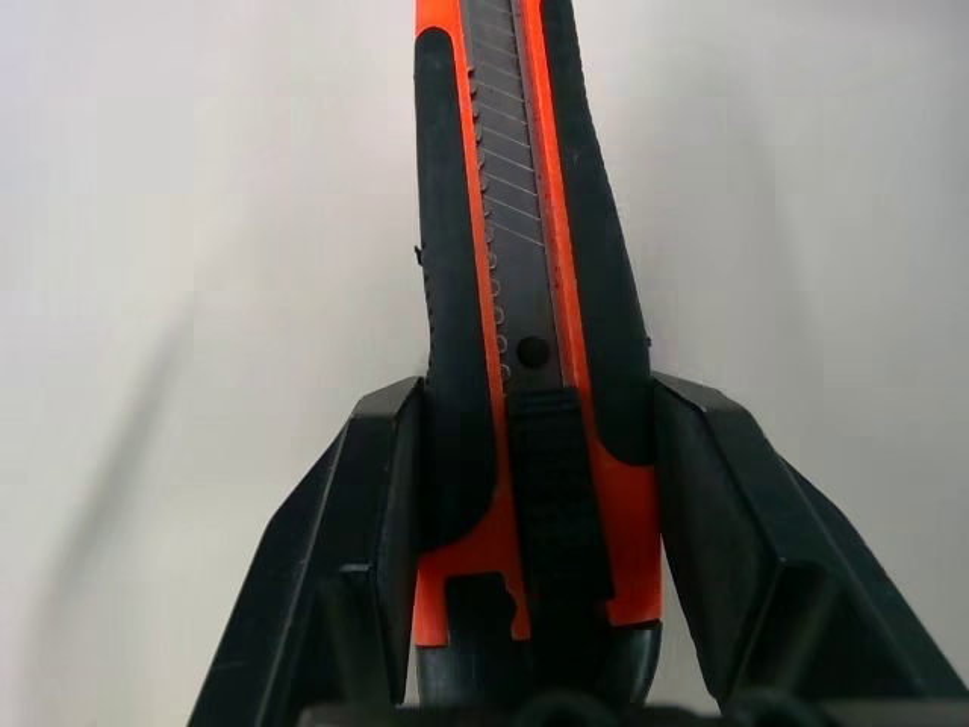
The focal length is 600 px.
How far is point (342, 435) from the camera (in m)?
0.08
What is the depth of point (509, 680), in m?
0.08
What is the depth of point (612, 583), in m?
0.08
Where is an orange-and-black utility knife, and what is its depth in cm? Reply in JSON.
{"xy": [539, 574], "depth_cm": 8.2}
